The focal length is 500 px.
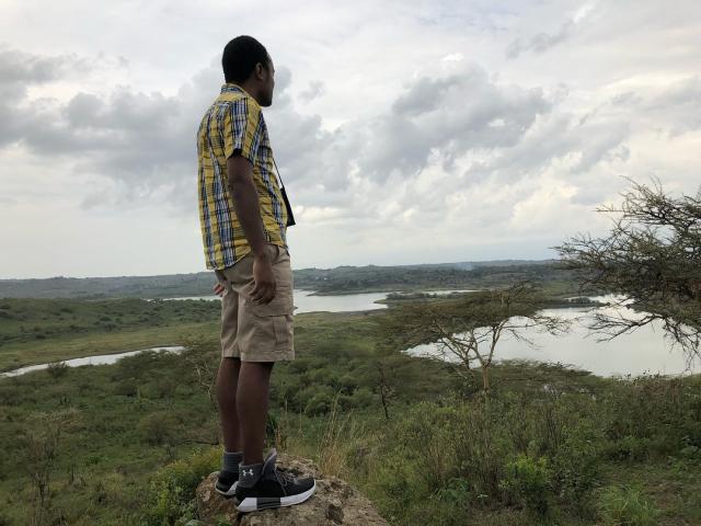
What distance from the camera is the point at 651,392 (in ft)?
23.3

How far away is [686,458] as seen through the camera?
4949 millimetres

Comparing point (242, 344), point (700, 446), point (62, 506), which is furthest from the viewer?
point (62, 506)

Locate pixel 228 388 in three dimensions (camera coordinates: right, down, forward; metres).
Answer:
(-0.62, 0.64, 2.53)

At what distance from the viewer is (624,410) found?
6277mm

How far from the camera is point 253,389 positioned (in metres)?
2.27

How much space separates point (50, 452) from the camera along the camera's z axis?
48.0 feet

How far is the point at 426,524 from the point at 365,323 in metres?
49.8

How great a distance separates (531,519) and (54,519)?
34.9 feet

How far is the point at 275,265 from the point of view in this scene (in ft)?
7.56

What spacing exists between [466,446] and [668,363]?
3203cm

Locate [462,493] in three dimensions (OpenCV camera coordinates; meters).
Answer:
(0.84, 1.72, 3.71)

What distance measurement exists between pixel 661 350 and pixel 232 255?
1565 inches

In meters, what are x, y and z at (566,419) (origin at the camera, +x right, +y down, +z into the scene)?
(2.53, 1.83, 5.81)

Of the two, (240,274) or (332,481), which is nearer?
(240,274)

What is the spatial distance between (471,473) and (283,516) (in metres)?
2.12

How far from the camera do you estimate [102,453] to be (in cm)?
2008

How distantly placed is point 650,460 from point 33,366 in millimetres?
48808

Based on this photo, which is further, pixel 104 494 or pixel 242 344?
pixel 104 494

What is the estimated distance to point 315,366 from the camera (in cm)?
3475

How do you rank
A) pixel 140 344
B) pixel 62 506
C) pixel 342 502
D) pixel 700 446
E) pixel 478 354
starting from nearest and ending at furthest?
pixel 342 502 < pixel 700 446 < pixel 62 506 < pixel 478 354 < pixel 140 344

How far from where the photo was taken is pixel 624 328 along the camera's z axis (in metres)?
9.01
